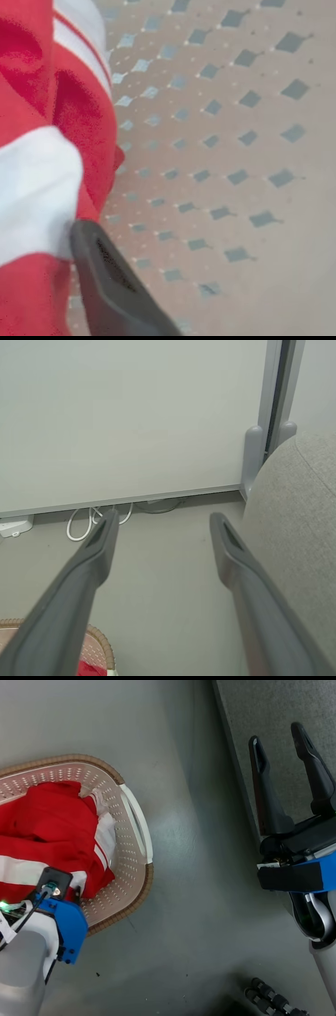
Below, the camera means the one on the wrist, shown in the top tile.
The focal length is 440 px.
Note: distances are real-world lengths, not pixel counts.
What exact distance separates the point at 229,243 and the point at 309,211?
0.84 inches

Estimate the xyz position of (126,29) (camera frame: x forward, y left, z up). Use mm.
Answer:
(165, 15, 50)

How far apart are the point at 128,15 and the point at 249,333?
11.0cm

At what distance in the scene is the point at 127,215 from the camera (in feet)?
0.560

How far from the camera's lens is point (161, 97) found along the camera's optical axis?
0.555 ft

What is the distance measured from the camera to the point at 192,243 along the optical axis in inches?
5.48

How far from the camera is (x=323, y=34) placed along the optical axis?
125 mm

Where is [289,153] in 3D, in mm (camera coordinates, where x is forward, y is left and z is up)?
(132, -30, 4)

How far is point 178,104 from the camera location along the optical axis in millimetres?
164

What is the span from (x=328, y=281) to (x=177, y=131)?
76 millimetres

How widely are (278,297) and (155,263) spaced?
4.3 cm

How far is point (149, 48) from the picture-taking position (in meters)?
0.164

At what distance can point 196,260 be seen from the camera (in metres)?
0.134

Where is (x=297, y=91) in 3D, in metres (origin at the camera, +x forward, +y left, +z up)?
(0.132, -0.031, 0.019)

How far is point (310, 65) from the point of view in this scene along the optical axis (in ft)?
0.422

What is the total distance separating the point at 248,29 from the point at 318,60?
0.071ft

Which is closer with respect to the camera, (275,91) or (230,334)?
(230,334)

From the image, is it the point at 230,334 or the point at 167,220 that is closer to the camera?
the point at 230,334

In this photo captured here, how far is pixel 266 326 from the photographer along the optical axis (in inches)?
4.23

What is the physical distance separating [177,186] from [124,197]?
2.7 cm
